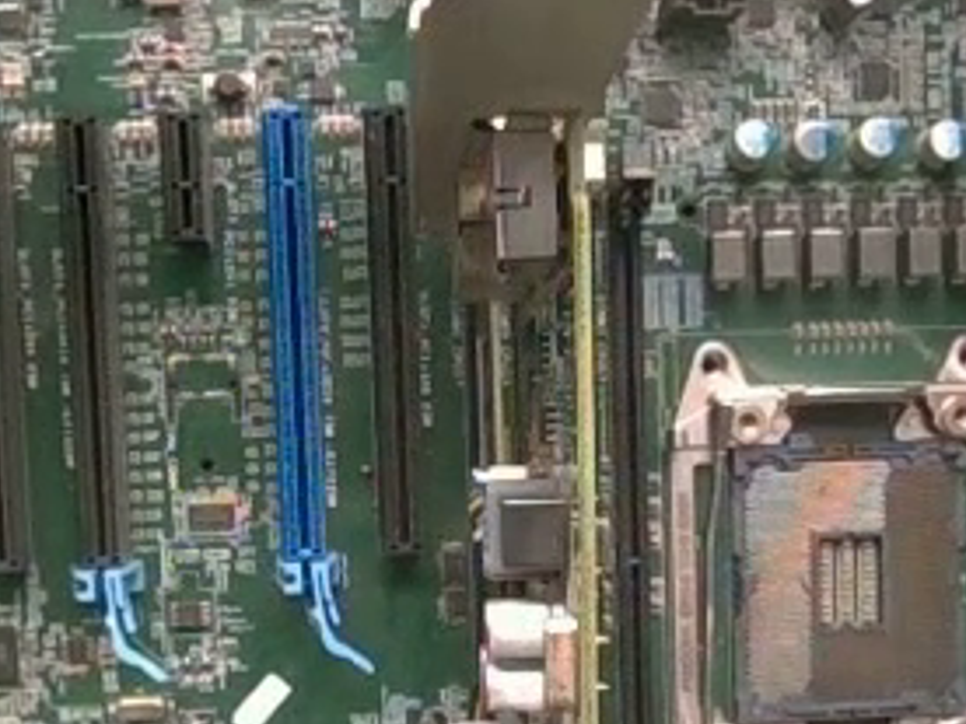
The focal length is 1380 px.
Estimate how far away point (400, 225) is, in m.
0.281
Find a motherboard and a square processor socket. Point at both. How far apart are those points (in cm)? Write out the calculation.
Motherboard: pixel (145, 498), depth ≈ 28.8 cm
Square processor socket: pixel (845, 603), depth ≈ 29.7 cm
Gap in the image plane ≈ 15.1 cm
Depth gap = 29.7 - 28.8 = 0.9 cm
Total distance = √(gap in the image plane² + depth gap²) = √(15.1² + 0.9²) = 15.1 cm
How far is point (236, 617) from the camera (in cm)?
29.1
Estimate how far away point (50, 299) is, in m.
0.283
